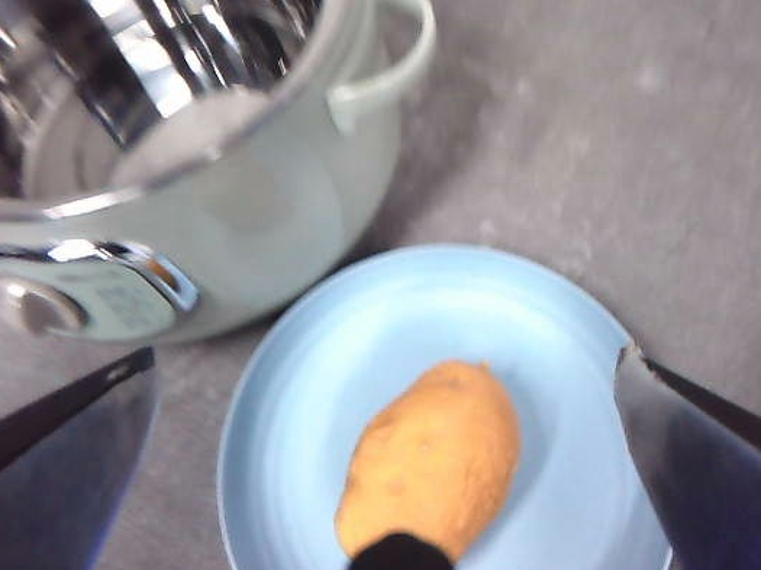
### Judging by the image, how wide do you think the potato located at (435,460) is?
6.3 cm

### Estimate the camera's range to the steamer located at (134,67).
39.6 cm

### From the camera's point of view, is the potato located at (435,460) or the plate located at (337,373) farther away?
The plate

